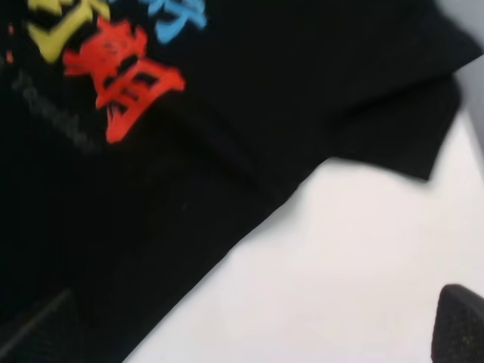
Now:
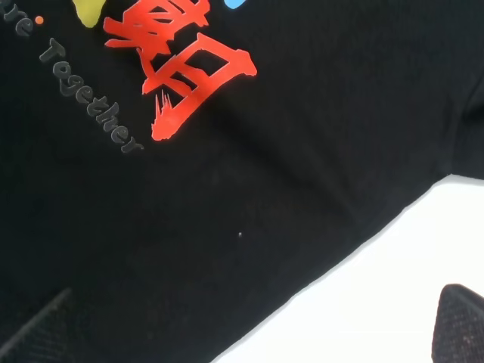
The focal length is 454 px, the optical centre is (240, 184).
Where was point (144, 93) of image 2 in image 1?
[97, 107]
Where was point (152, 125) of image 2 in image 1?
[106, 131]
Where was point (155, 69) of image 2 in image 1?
[105, 89]
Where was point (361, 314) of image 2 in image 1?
[278, 261]
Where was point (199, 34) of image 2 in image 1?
[139, 61]
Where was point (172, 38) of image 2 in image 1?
[118, 64]
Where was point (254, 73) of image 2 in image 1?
[182, 87]
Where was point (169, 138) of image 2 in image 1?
[119, 140]
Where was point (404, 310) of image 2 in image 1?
[309, 253]
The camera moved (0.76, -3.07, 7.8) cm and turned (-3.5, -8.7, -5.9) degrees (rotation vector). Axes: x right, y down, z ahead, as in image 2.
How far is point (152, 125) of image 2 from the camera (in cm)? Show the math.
Same point in image 1: (106, 131)
Lens distortion: small
With the camera's turn undone = (106, 131) rotated by (3.5, 8.7, 5.9) degrees = (185, 95)
Shift in x = 185 - 152 = 33 px
Pixels from centre = 185 - 240 = -55 px
Depth = (focal length · move right - pixels from centre · move ahead) / shift = (454 · 0.76 - (-55) · 7.8) / 33 = (345.04 - (-429)) / 33 = 774.04 / 33 = 23.5 cm
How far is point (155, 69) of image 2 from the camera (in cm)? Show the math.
Same point in image 1: (105, 89)
Lens distortion: small
With the camera's turn undone = (105, 89) rotated by (3.5, 8.7, 5.9) degrees = (187, 53)
Shift in x = 187 - 155 = 32 px
Pixels from centre = 187 - 240 = -53 px
Depth = (focal length · move right - pixels from centre · move ahead) / shift = (454 · 0.76 - (-53) · 7.8) / 32 = (345.04 - (-413.4)) / 32 = 758.44 / 32 = 23.7 cm
